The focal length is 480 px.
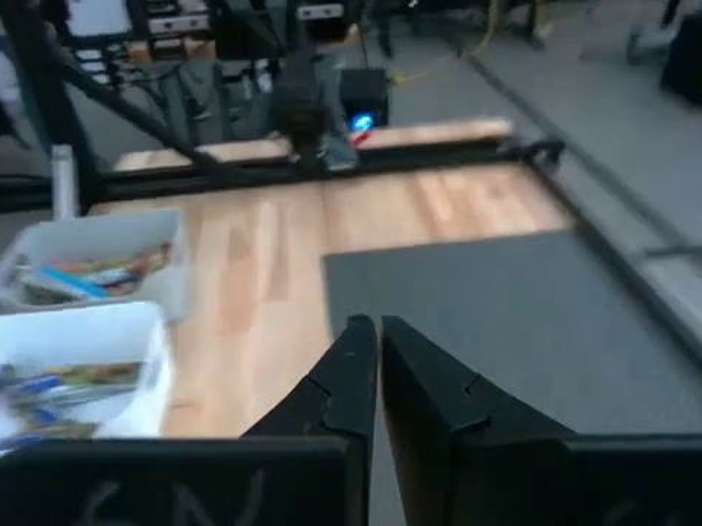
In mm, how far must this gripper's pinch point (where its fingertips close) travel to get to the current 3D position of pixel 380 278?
493

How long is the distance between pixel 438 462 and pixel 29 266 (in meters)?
0.635

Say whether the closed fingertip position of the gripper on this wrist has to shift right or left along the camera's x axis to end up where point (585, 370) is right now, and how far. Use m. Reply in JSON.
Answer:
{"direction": "right", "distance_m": 0.226}

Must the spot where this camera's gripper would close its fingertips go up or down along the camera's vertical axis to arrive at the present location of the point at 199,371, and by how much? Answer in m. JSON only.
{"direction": "down", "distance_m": 0.097}

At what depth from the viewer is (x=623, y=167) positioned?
99.63 inches

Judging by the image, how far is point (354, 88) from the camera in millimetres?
2162

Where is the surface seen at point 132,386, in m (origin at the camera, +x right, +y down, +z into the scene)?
(-0.215, 0.121, 0.463)

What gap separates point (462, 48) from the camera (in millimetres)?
4326

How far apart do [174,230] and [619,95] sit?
3.597 m

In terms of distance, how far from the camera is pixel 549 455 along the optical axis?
0.124 ft

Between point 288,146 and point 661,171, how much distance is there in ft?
7.710

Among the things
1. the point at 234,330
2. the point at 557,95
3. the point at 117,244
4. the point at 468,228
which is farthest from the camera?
the point at 557,95

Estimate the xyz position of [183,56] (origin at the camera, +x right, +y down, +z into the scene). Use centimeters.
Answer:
(-14.3, -17.7, 40.0)

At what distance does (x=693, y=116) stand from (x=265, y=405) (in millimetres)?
3541

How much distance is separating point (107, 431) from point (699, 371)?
0.543 meters

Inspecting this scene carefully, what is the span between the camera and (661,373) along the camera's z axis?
18.60 inches

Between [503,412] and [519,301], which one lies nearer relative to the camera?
[503,412]

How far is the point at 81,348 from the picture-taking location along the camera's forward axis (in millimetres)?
469

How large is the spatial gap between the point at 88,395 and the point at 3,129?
3.140 meters

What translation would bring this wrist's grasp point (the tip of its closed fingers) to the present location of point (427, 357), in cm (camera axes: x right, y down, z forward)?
(0.5, -0.1, -2.8)

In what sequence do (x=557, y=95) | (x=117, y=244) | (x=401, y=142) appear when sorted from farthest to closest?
(x=557, y=95) → (x=401, y=142) → (x=117, y=244)

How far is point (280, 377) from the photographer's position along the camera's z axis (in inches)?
19.13

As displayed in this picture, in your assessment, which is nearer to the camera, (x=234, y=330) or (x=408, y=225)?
(x=234, y=330)

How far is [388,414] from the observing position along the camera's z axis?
0.305ft

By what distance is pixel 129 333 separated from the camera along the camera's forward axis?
465 millimetres

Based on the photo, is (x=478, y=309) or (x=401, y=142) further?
(x=401, y=142)

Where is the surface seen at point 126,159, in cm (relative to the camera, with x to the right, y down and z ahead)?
(-42.5, -19.5, 88.7)
